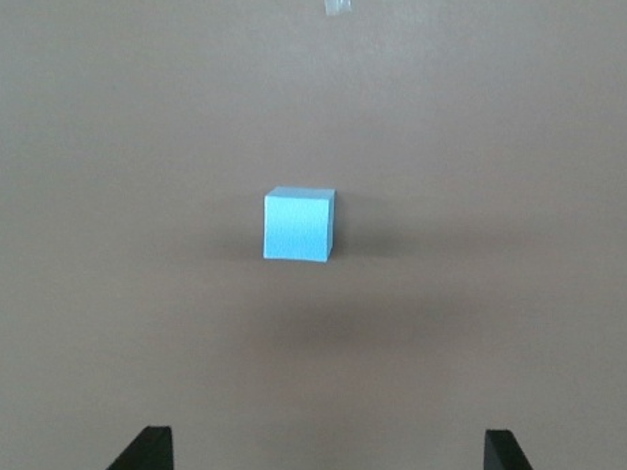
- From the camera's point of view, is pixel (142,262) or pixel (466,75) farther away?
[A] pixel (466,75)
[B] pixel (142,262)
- B
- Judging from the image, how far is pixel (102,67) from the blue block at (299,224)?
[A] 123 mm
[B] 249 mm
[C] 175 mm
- B
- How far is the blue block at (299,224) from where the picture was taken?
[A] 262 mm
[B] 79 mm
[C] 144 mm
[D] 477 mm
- D
